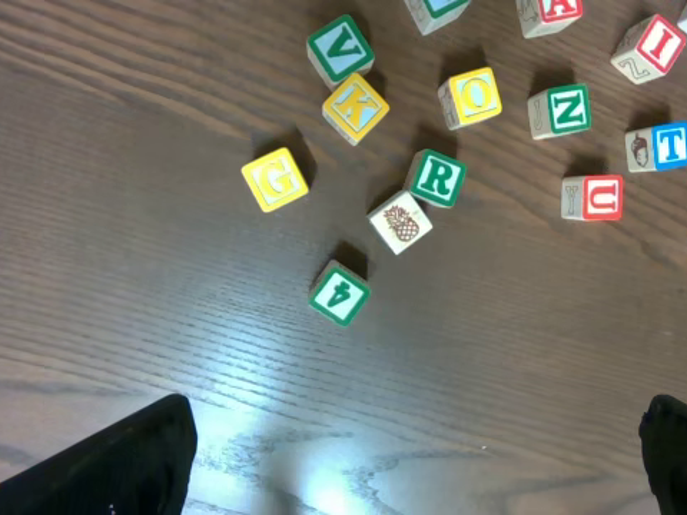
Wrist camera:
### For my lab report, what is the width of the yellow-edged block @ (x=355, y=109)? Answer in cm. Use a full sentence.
To grasp the yellow-edged block @ (x=355, y=109), the gripper must open about 3.2 centimetres.

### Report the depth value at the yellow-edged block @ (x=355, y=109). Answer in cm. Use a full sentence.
The camera's distance to the yellow-edged block @ (x=355, y=109) comes out to 28.1 centimetres.

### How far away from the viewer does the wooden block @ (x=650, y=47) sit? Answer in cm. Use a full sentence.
The camera is separated from the wooden block @ (x=650, y=47) by 31.2 centimetres.

